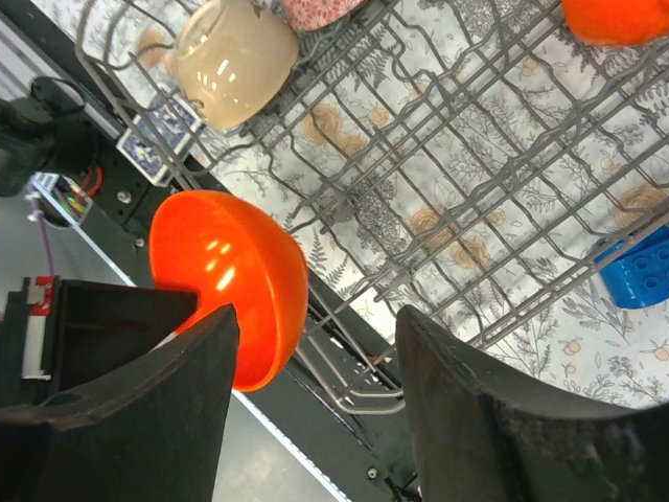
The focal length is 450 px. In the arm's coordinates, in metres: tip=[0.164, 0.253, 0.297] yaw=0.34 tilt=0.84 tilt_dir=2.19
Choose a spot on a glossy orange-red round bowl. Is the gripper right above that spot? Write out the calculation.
Glossy orange-red round bowl: at (607, 25)
Where the gripper would land: (410, 253)
Error right in the picture ≈ 0.143 m
Error up in the picture ≈ 0.166 m
Picture right, in the arm's axes = (cos(yaw), sin(yaw)) = (cos(0.34), sin(0.34)) = (0.943, 0.333)
Picture up, in the arm's axes = (-sin(yaw), cos(yaw)) = (-0.333, 0.943)
Move = error right · picture right + error up · picture up = 0.143 · (0.943, 0.333) + 0.166 · (-0.333, 0.943) = (0.080, 0.204) m
Target = tip + move = (0.164, 0.253) + (0.080, 0.204) = (0.244, 0.457) m
Distance to move = √(0.080² + 0.204²) = 0.219 m
Lined up (within 0.02 m)? 0.219 ≥ 0.02, so no
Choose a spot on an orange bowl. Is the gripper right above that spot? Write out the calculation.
Orange bowl: at (226, 255)
Where the gripper would land: (410, 253)
Error right in the picture ≈ -0.089 m
Error up in the picture ≈ 0.010 m
Picture right, in the arm's axes = (cos(yaw), sin(yaw)) = (cos(0.34), sin(0.34)) = (0.943, 0.333)
Picture up, in the arm's axes = (-sin(yaw), cos(yaw)) = (-0.333, 0.943)
Move = error right · picture right + error up · picture up = -0.089 · (0.943, 0.333) + 0.010 · (-0.333, 0.943) = (-0.087, -0.020) m
Target = tip + move = (0.164, 0.253) + (-0.087, -0.020) = (0.077, 0.233) m
Distance to move = √((-0.087)² + (-0.020)²) = 0.089 m
Lined up (within 0.02 m)? 0.089 ≥ 0.02, so no
